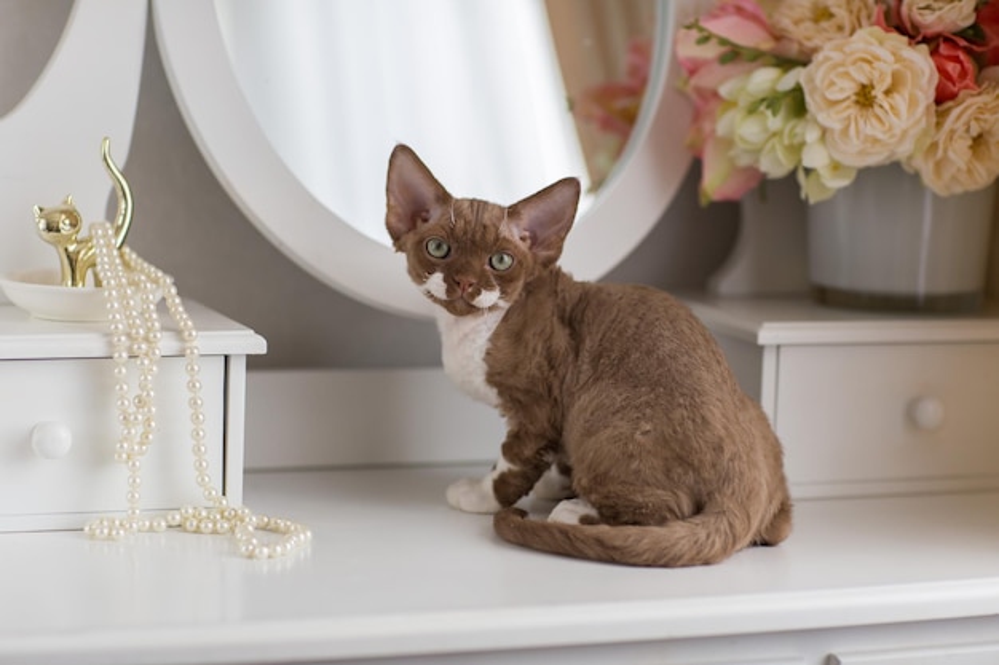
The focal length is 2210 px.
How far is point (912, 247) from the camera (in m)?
1.659
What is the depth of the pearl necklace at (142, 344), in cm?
144.2
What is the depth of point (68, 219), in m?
1.495
